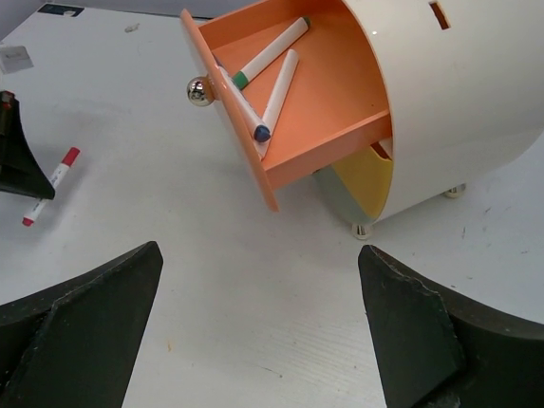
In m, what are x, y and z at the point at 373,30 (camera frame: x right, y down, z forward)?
(0.066, -0.113, 0.242)

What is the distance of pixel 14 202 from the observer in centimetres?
52.3

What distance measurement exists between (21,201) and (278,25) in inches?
16.84

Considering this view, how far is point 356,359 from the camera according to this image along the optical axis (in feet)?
1.179

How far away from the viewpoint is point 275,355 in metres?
0.370

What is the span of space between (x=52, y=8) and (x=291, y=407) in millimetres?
937

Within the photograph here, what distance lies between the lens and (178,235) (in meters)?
0.460

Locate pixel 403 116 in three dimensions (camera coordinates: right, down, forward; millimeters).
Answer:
(89, -59, 252)

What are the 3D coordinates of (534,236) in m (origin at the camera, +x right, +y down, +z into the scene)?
(0.292, 0.037, 0.407)

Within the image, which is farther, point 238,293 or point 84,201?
point 84,201

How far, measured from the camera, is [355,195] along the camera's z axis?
0.345m

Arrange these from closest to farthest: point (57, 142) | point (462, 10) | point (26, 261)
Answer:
point (462, 10), point (26, 261), point (57, 142)

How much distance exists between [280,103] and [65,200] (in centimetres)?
36.8

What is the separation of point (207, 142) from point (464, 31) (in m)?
0.368

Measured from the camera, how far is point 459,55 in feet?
0.829

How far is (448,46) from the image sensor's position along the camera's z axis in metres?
0.250

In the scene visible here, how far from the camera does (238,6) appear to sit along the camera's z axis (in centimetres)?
72.0

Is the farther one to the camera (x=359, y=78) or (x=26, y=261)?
(x=26, y=261)

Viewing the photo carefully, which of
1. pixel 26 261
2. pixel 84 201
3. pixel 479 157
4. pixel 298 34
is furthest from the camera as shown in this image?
pixel 84 201

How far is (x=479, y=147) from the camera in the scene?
0.990 feet

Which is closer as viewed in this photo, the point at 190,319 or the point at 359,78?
the point at 359,78

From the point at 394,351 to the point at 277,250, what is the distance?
327 mm
